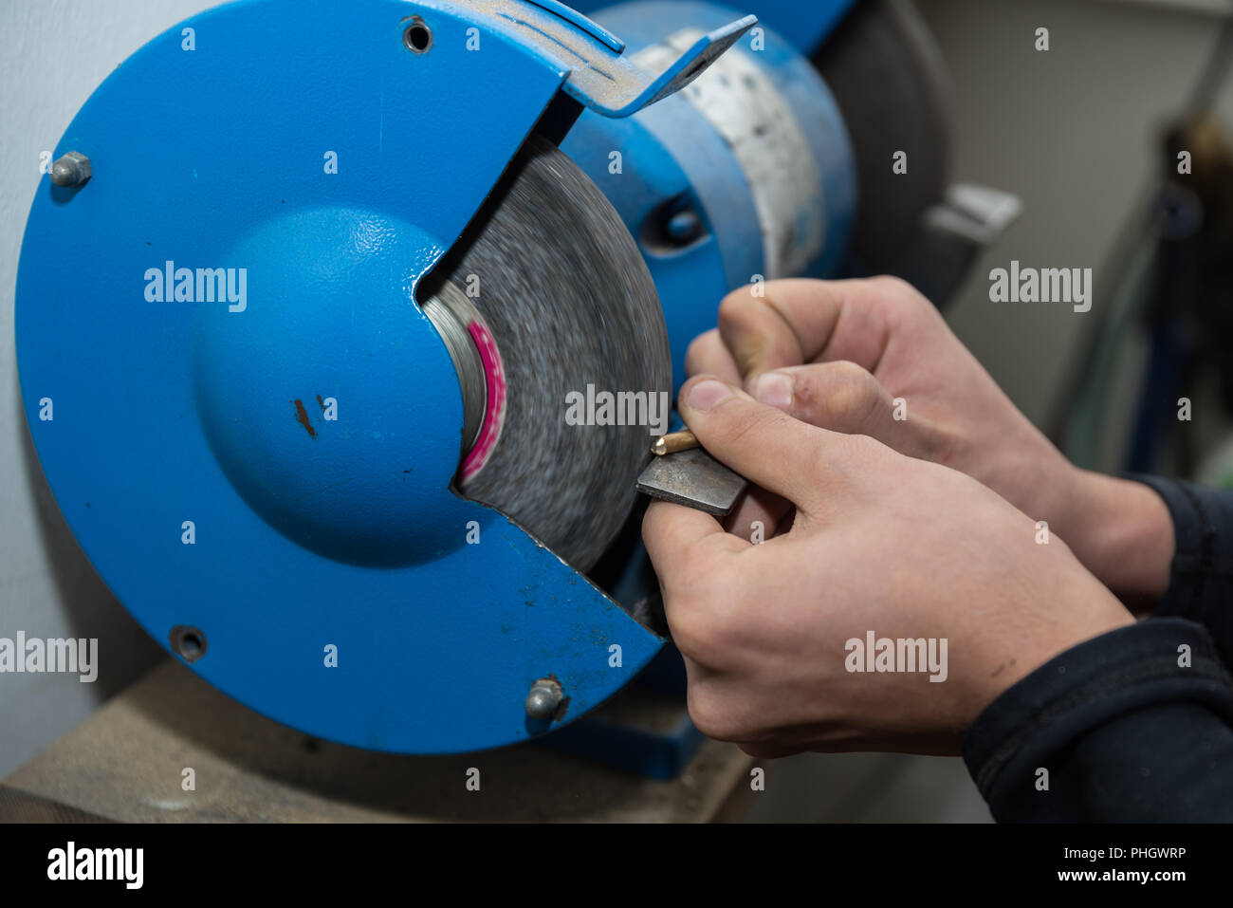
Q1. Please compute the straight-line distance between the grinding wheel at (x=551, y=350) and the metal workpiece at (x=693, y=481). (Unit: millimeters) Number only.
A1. 58

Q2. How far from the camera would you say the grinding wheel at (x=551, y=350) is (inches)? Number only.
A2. 18.5

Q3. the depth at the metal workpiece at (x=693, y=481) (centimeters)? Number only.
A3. 47.3

